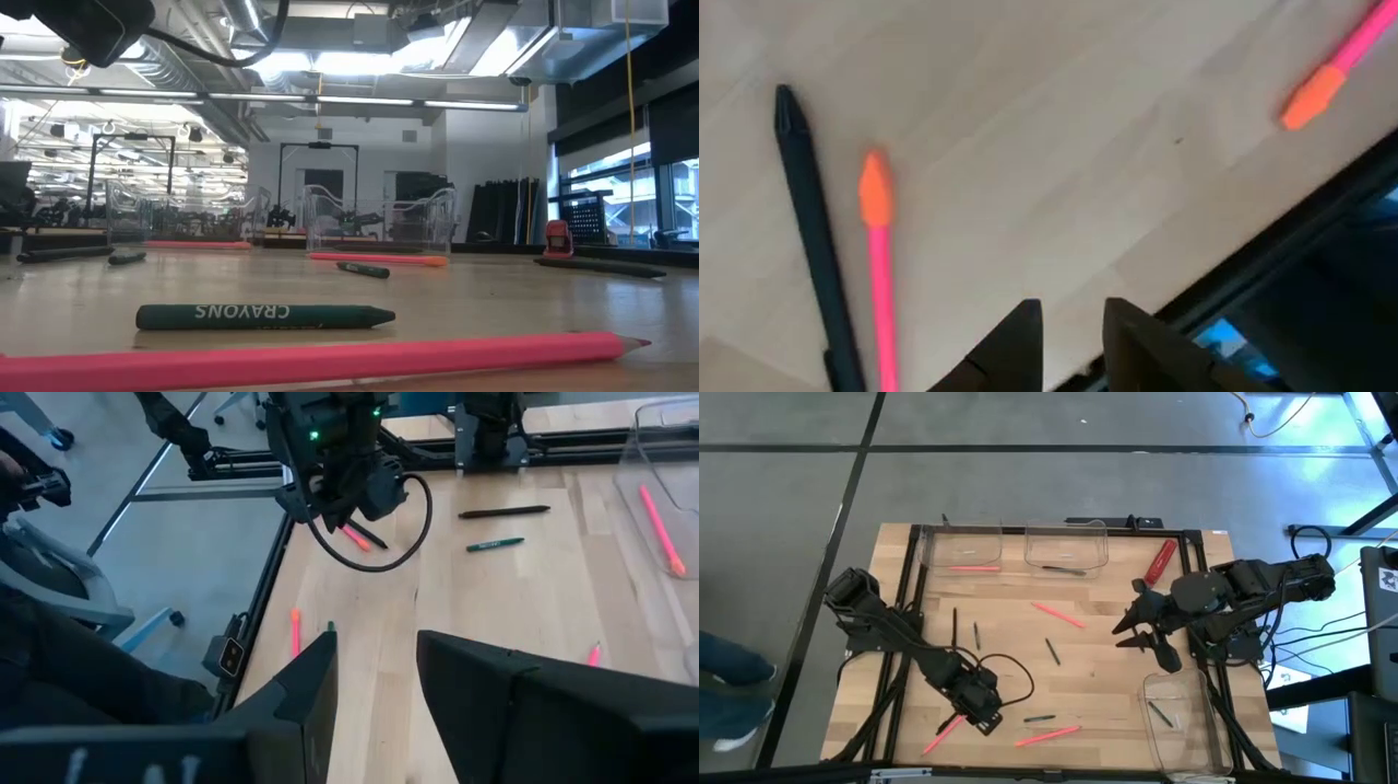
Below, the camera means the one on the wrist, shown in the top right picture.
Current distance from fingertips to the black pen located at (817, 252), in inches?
4.0 inches
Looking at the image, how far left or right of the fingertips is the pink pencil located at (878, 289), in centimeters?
6.7 centimeters left
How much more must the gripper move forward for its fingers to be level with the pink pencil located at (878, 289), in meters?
0.069 meters
